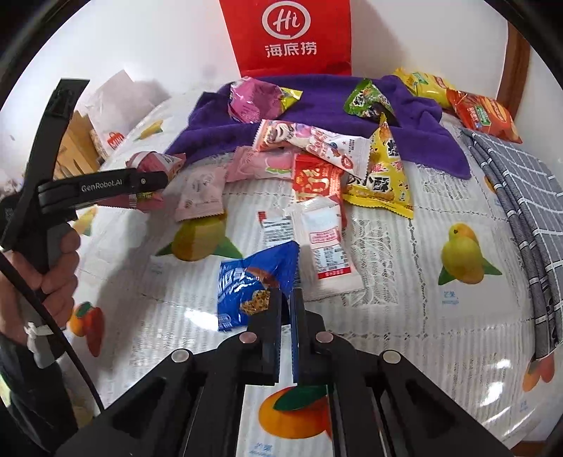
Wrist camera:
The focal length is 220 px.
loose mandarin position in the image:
Not found
purple towel pixel:
404,116
the blue biscuit packet range from camera:
132 mm
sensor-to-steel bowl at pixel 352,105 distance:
No steel bowl in view
pink bag position in the image:
151,163
